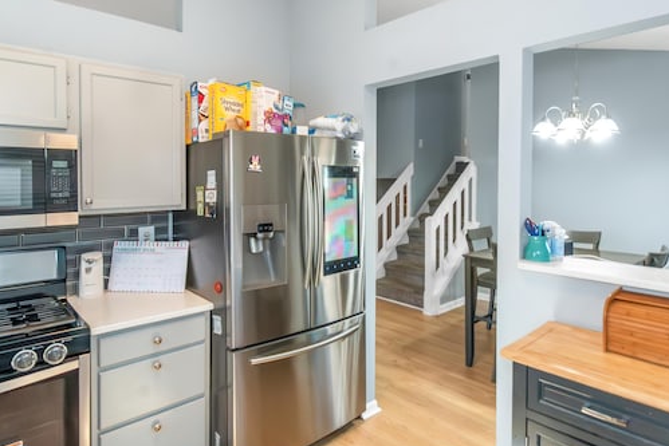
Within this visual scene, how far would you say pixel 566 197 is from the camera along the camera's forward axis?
14.9 ft

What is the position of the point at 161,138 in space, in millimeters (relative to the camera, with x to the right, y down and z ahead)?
(-939, -463, 2316)

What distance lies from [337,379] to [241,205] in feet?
3.96

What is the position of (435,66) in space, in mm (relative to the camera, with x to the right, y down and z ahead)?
(556, -865, 2254)

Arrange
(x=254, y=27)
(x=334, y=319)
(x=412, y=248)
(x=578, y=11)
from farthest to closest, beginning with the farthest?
(x=412, y=248) → (x=254, y=27) → (x=334, y=319) → (x=578, y=11)

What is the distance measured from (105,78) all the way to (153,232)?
93cm

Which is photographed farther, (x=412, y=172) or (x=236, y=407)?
(x=412, y=172)

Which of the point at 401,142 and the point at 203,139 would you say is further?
the point at 401,142

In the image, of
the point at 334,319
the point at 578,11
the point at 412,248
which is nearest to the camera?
the point at 578,11

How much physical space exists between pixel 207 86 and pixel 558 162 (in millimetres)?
3937

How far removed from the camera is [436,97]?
631 centimetres

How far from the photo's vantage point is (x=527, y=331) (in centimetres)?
198

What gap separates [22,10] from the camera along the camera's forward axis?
215 cm

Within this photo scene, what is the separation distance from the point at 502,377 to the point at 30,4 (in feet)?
9.92

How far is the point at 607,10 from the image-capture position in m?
1.61

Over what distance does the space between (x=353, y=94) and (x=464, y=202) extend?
2890 millimetres

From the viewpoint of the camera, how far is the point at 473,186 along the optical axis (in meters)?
5.19

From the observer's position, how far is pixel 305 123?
3.12 meters

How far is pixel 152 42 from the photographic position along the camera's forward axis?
2534 millimetres

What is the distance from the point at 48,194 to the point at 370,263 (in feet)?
5.89

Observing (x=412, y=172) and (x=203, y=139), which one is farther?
(x=412, y=172)

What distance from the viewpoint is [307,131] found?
2.45 meters

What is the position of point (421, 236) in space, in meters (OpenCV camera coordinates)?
(1.21, 0.18, 5.71)
